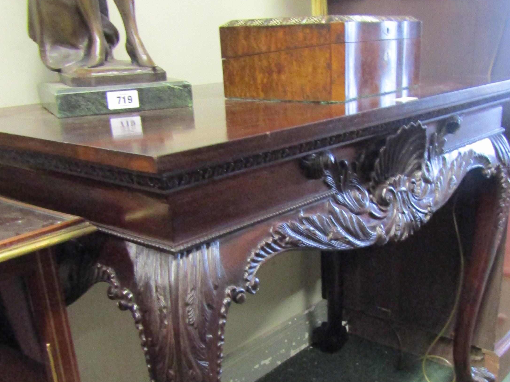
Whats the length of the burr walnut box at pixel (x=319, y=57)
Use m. 0.34
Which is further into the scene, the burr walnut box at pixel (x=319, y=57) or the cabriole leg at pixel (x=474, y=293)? cabriole leg
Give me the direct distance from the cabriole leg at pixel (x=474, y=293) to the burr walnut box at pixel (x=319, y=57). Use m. 0.76
